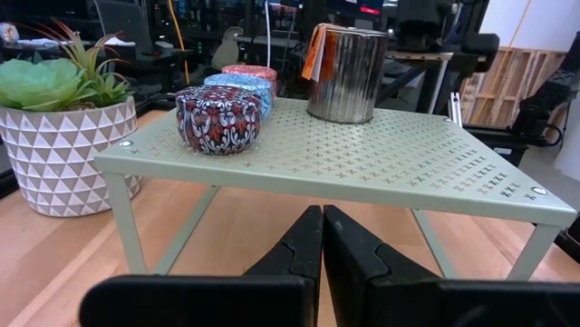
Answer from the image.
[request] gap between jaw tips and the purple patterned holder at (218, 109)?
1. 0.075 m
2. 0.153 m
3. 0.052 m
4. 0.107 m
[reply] 4. 0.107 m
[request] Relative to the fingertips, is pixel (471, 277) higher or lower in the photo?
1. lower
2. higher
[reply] 1. lower
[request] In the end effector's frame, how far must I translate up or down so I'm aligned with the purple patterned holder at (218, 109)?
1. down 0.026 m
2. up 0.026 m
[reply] 2. up 0.026 m
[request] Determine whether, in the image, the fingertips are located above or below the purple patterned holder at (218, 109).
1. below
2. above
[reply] 1. below
